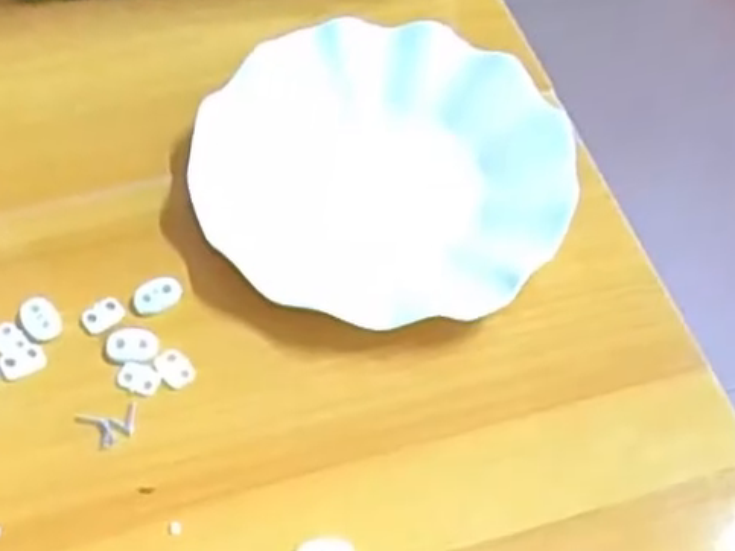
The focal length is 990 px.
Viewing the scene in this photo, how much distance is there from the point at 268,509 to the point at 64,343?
12.4 centimetres

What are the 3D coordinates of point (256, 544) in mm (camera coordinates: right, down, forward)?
(-45, 109, 400)

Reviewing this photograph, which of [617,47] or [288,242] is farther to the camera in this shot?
[617,47]

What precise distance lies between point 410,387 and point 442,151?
14.0 cm

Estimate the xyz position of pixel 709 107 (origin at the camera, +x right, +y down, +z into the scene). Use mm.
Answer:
(602, -296, 1758)

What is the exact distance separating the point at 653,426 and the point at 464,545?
104 millimetres

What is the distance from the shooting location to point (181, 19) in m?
0.573

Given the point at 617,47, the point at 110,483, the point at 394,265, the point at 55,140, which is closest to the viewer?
the point at 110,483

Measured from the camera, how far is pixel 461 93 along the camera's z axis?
526 mm

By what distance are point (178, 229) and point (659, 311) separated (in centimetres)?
23.5

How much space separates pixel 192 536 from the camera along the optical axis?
401 mm

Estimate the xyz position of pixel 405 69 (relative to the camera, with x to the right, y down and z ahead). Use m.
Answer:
(0.020, -0.111, 0.533)

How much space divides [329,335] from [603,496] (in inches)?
5.44

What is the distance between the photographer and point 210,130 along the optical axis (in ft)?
1.622

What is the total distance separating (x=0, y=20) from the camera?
0.566m

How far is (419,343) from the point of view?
45.0 centimetres

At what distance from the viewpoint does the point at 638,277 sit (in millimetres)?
481

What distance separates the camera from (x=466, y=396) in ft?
1.452

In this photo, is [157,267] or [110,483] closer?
[110,483]

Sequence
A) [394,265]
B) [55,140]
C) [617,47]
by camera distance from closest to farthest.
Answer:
1. [394,265]
2. [55,140]
3. [617,47]

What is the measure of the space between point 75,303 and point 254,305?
8.5 centimetres

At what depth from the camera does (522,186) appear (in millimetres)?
488

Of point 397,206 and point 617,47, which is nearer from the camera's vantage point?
point 397,206
